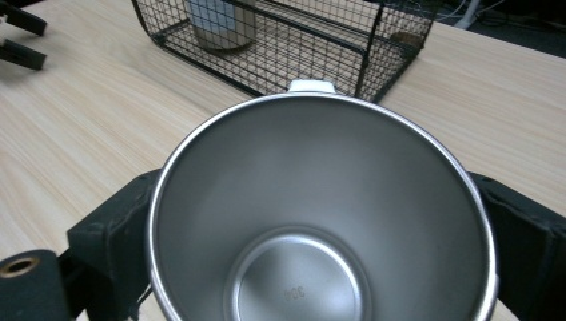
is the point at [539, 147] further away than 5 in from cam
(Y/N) Y
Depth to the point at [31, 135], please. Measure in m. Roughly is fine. approximately 0.30 m
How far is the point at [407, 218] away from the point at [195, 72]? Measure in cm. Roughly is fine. approximately 34 cm
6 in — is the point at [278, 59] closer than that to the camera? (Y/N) N
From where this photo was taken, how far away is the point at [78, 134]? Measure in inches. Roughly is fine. approximately 12 in
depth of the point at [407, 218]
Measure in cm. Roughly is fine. approximately 9 cm
